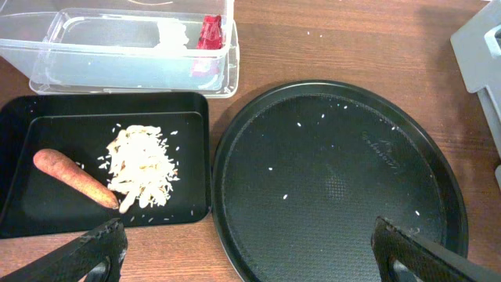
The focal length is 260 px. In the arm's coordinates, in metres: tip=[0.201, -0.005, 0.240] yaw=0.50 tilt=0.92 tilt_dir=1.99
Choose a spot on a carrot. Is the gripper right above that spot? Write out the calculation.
Carrot: at (52, 163)
Where the gripper would land: (230, 256)
Gap right in the image ≈ -0.226 m
Gap up in the image ≈ 0.102 m
Image right, in the arm's axes = (cos(yaw), sin(yaw)) = (cos(0.50), sin(0.50)) = (0.878, 0.479)
Image up, in the arm's axes = (-sin(yaw), cos(yaw)) = (-0.479, 0.878)
Move = gap right × image right + gap up × image up = -0.226 × (0.878, 0.479) + 0.102 × (-0.479, 0.878) = (-0.247, -0.019) m
Goal = tip + move = (0.201, -0.005) + (-0.247, -0.019) = (-0.046, -0.024) m
Length of the move = √((-0.247)² + (-0.019)²) = 0.248 m
Lined up (within 0.02 m)? 0.248 ≥ 0.02, so no
